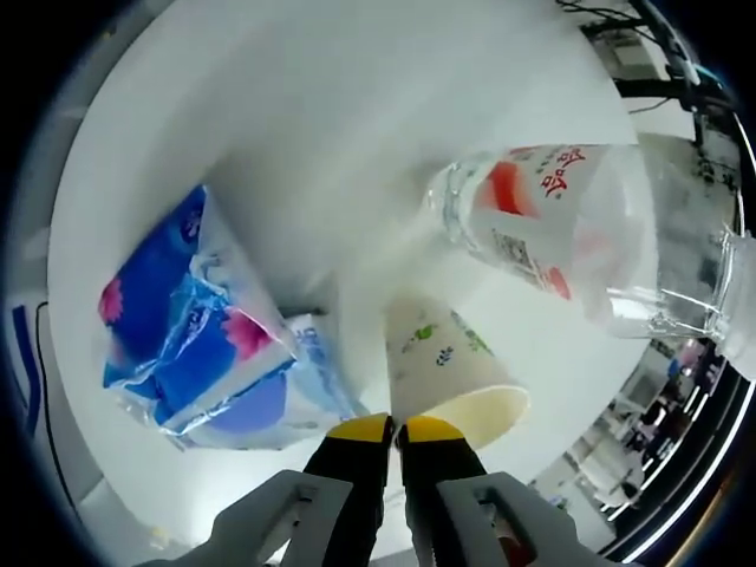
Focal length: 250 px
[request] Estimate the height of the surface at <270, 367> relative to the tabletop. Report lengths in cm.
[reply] Approx. 4.2 cm.
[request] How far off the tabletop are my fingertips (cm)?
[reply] Approx. 5.7 cm.
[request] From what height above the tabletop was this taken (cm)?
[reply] Approx. 14.7 cm.
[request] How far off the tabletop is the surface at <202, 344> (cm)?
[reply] Approx. 4.1 cm.
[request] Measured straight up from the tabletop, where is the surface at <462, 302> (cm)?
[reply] Approx. 0.0 cm.
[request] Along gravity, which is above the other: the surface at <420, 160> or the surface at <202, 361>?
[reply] The surface at <202, 361>.
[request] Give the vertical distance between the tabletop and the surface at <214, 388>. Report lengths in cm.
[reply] Approx. 4.5 cm.
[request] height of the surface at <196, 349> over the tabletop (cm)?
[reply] Approx. 4.2 cm.
